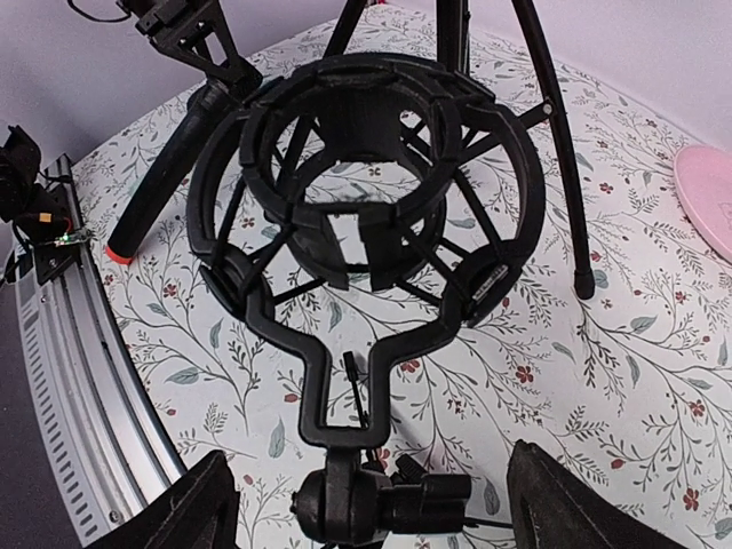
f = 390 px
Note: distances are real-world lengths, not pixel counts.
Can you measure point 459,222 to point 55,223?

A string stretched from point 459,222 to point 55,223 would measure 49.1 centimetres.

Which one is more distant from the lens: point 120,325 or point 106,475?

In this photo, of point 120,325 and point 106,475, the more distant one is point 120,325.

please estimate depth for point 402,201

The camera sees point 402,201 at a depth of 8.1 centimetres.

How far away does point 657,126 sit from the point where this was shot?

Point 657,126 lies at roughly 41.8 centimetres from the camera.

